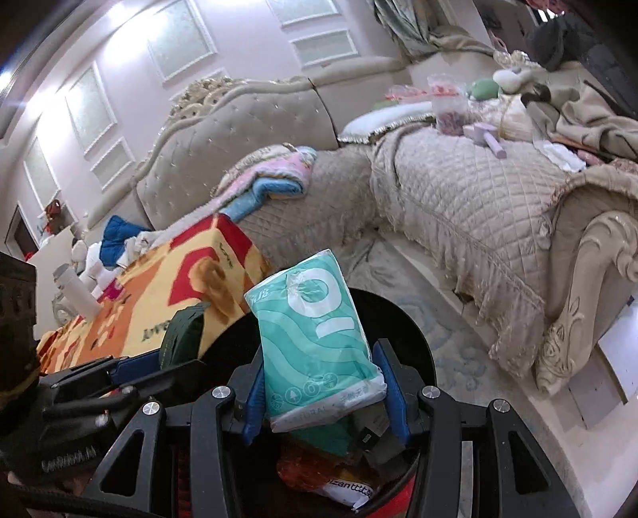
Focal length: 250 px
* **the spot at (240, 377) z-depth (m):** 0.09
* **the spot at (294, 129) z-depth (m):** 1.34
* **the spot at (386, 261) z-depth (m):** 0.98
